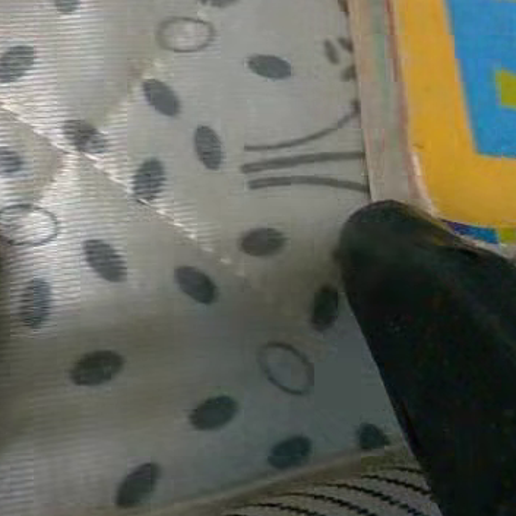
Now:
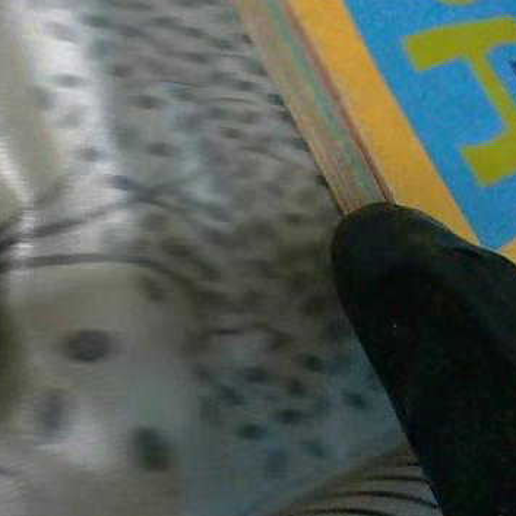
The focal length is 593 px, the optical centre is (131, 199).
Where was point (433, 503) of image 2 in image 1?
on the gripper
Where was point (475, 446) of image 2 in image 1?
on the gripper
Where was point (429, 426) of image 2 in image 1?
on the gripper
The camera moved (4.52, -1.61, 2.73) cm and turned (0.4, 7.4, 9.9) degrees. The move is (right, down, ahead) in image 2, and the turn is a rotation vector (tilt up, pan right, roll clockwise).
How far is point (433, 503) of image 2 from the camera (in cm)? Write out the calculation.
In image 1: it moves with the camera, so can't triangulate
Depth by eye ~ 9.4 cm
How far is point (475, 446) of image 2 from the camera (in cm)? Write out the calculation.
In image 1: it moves with the camera, so can't triangulate
Depth by eye ~ 6.5 cm
